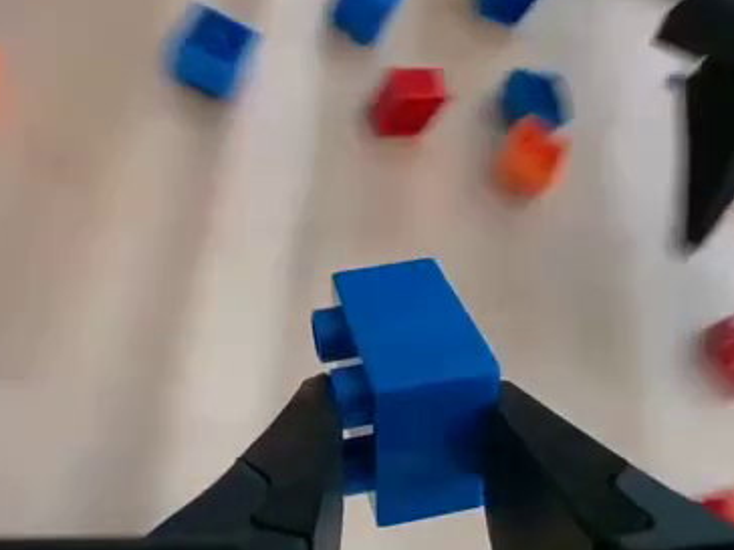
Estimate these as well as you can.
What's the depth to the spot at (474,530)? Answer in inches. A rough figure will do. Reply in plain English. Measured from the camera, the spot at (474,530) is 10 in away.
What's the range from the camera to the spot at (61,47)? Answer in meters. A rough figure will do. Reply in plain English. The spot at (61,47) lies at roughly 0.29 m from the camera.
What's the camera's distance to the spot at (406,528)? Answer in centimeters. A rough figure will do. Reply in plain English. From where the picture was taken, the spot at (406,528) is about 25 cm away.
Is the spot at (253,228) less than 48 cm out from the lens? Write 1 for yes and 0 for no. 1
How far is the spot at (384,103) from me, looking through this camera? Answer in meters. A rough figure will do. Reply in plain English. Seen from the camera, the spot at (384,103) lies at a depth of 0.34 m.
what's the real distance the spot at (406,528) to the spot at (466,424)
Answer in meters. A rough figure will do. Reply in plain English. The spot at (406,528) and the spot at (466,424) sit about 0.17 m from each other.
